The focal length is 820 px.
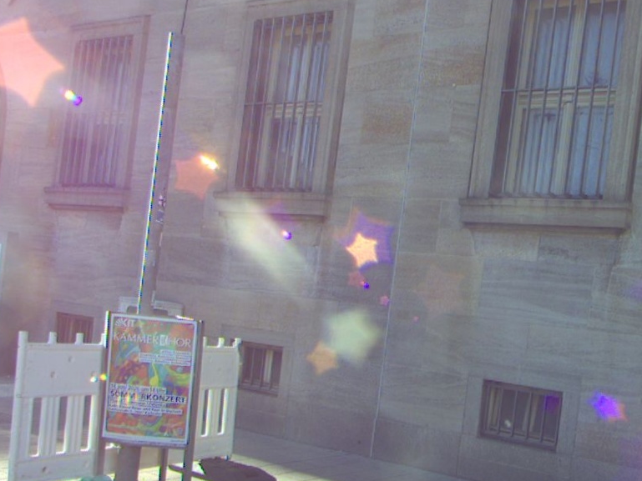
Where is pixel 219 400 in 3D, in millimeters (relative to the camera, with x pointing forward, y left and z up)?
(7016, 839, -1295)

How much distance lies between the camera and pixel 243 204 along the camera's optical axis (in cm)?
974

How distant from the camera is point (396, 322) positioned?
826 centimetres

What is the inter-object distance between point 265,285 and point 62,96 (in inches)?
186

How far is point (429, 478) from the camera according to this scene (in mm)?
7472

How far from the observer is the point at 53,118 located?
12.5 metres

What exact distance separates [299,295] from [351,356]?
99 centimetres

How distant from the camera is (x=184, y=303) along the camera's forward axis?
1032cm

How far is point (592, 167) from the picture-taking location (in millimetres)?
7512

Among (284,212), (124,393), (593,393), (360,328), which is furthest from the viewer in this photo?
(284,212)

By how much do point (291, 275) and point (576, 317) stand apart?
339 centimetres

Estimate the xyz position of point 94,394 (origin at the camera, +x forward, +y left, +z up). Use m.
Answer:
(5.95, 1.55, -1.05)

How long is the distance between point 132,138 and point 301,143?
9.53 feet

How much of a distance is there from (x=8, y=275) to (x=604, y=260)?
8.48 meters

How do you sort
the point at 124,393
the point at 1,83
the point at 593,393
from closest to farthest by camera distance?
the point at 124,393 → the point at 593,393 → the point at 1,83

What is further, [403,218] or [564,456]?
[403,218]

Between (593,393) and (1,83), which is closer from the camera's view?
(593,393)

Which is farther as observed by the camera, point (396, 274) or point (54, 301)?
point (54, 301)

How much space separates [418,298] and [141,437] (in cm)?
324

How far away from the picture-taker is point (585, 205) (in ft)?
23.1

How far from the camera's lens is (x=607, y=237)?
697cm

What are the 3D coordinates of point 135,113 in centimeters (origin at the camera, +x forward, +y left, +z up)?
(1135, 231, 152)

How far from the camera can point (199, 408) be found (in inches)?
233
